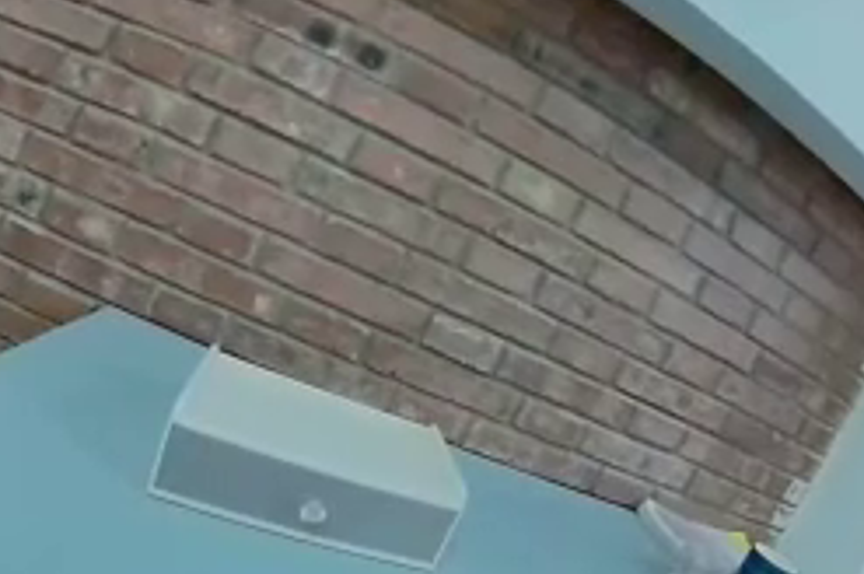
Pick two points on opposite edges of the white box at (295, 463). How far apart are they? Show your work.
Physical span ~ 23.4 cm
Opposite edges: (169, 417), (456, 521)
Apparent span = sqrt((456 - 169)**2 + (521 - 417)**2) = 305 px
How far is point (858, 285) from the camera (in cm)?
83.5
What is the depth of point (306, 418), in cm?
43.4
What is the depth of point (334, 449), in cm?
41.1
